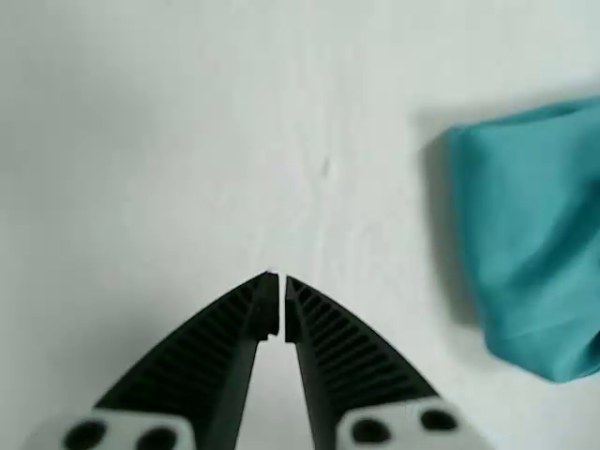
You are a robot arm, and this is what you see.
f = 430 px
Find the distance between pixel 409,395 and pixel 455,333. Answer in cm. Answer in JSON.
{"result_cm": 18.6}
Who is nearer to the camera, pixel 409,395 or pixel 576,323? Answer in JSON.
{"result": "pixel 409,395"}
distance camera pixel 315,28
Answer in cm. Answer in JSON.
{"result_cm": 21.2}
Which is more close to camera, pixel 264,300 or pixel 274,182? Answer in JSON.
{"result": "pixel 264,300"}
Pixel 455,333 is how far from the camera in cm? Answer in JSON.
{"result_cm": 25.1}
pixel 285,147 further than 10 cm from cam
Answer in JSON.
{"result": true}
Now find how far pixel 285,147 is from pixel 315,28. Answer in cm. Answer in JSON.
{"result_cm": 6.0}
